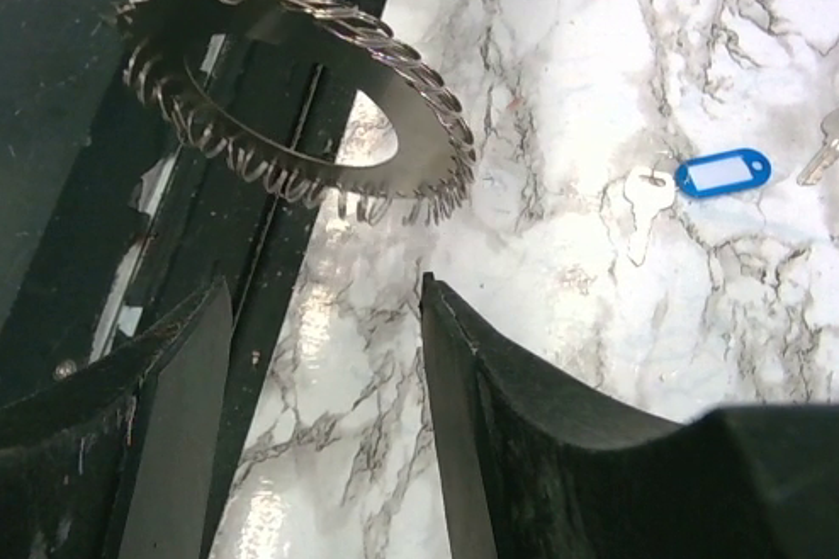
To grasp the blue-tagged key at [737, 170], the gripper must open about 0.022 metres.
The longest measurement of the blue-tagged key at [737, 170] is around 0.050 metres.
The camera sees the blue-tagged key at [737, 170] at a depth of 0.345 metres.
